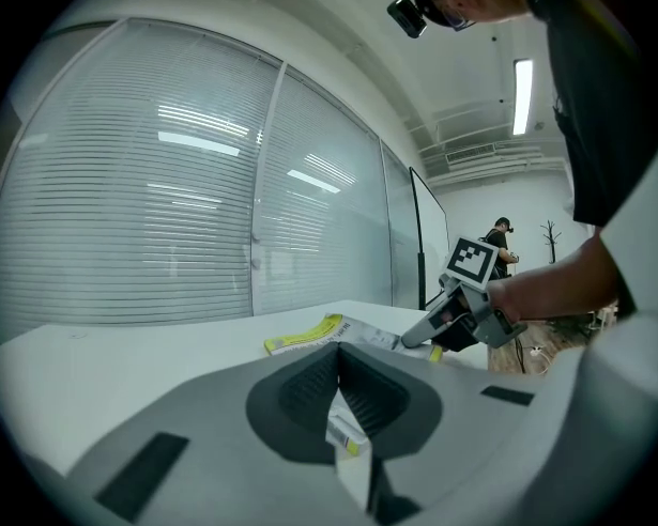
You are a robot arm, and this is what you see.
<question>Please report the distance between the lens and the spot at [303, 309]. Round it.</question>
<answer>It's 62 centimeters away.</answer>
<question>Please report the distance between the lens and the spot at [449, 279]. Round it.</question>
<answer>It's 21 centimeters away.</answer>
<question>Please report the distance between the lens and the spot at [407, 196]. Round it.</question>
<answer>It's 167 centimeters away.</answer>
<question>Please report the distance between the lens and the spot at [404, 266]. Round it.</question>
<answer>It's 146 centimeters away.</answer>
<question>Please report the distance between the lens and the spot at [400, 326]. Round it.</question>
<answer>It's 41 centimeters away.</answer>
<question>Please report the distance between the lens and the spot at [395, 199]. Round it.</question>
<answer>It's 142 centimeters away.</answer>
